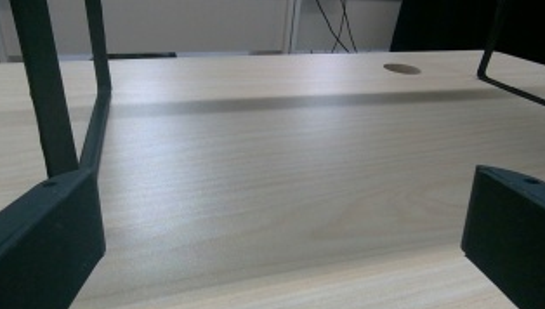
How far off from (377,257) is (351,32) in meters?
1.63

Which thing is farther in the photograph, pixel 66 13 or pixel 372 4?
pixel 372 4

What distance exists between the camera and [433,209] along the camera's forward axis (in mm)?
266

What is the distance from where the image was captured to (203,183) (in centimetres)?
26.6

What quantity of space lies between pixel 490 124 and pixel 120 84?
41.7 centimetres

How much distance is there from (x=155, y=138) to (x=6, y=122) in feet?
0.48

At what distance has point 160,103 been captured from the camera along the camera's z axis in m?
0.39

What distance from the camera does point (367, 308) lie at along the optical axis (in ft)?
0.60

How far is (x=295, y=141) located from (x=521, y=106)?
0.32 m

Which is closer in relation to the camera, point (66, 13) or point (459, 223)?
point (459, 223)

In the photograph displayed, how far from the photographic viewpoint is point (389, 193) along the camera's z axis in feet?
0.92

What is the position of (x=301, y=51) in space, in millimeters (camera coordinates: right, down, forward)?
(125, -459, 1678)

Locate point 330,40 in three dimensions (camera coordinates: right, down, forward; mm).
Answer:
(257, -507, 1691)

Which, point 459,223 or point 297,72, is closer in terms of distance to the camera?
point 459,223

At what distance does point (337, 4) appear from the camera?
1612 mm

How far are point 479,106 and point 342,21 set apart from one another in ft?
4.28

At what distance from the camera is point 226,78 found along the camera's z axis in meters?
0.47

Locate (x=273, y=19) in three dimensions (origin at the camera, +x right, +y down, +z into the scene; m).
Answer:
(0.002, -0.559, 1.561)

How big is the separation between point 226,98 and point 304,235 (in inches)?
9.17

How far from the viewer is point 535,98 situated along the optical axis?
1.630ft

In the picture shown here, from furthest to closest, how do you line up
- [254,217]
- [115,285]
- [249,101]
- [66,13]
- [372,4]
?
[372,4]
[66,13]
[249,101]
[254,217]
[115,285]

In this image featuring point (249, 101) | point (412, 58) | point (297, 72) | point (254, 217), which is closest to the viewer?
point (254, 217)

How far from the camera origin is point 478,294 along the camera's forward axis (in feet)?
0.66
